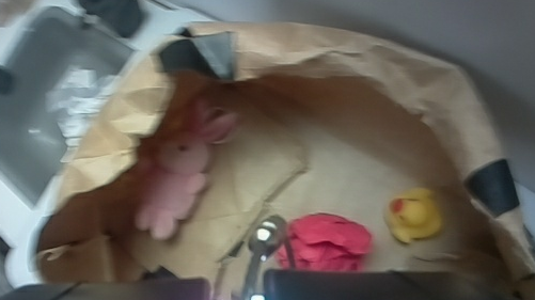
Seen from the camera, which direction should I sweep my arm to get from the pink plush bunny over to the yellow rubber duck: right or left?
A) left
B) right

B

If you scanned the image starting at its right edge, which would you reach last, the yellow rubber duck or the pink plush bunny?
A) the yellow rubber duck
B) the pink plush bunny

B

